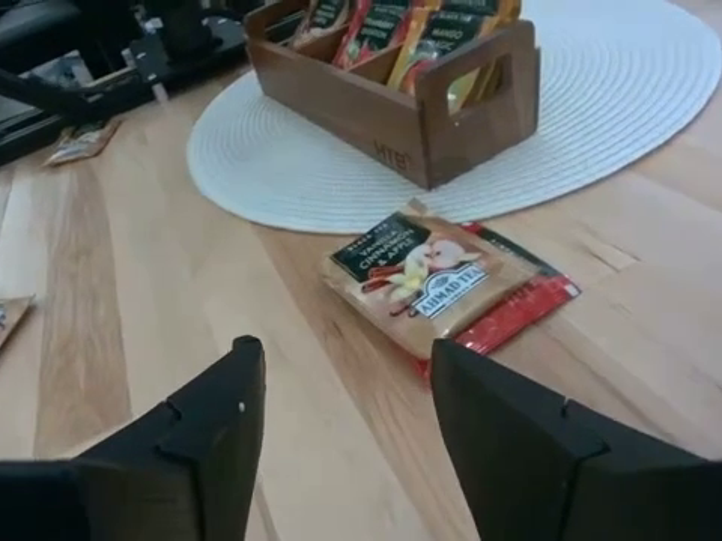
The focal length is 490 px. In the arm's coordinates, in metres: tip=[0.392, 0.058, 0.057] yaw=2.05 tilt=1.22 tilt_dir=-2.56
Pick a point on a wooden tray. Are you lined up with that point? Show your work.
Wooden tray: pixel (429, 143)
Spot straight below the gripper: (392, 498)
Gap right in the picture ≈ 0.046 m
Gap up in the picture ≈ 0.166 m
Picture right, in the arm's axes = (cos(yaw), sin(yaw)) = (cos(2.05), sin(2.05)) = (-0.461, 0.887)
Picture up, in the arm's axes = (-sin(yaw), cos(yaw)) = (-0.887, -0.461)
Move = gap right · picture right + gap up · picture up = 0.046 · (-0.461, 0.887) + 0.166 · (-0.887, -0.461) = (-0.168, -0.036) m
Target = tip + move = (0.392, 0.058) + (-0.168, -0.036) = (0.224, 0.022) m
Distance to move = √((-0.168)² + (-0.036)²) = 0.172 m
Lined up (within 0.02 m)? 0.172 ≥ 0.02, so no
